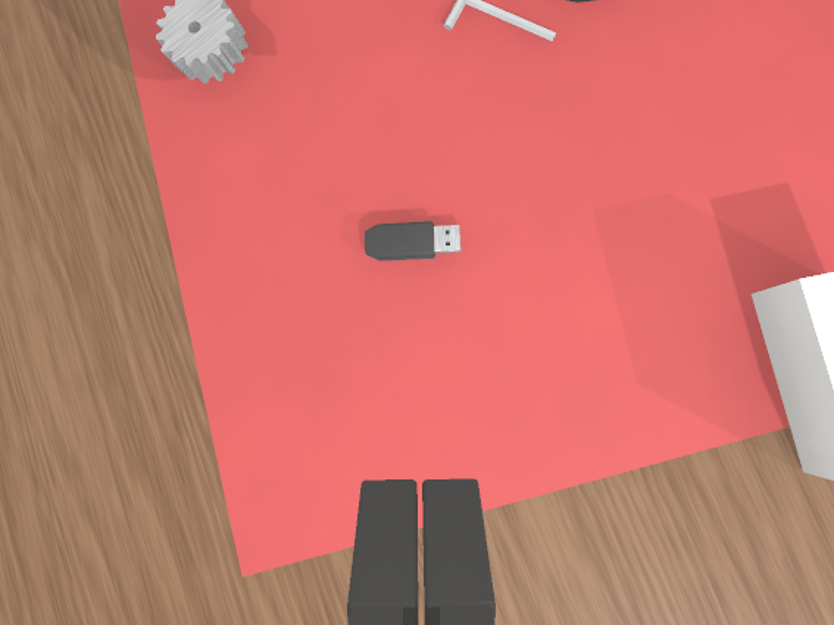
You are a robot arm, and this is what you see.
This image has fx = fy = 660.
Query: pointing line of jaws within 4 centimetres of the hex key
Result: no
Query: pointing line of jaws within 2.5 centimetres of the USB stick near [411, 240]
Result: yes
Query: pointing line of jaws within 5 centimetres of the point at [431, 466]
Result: no
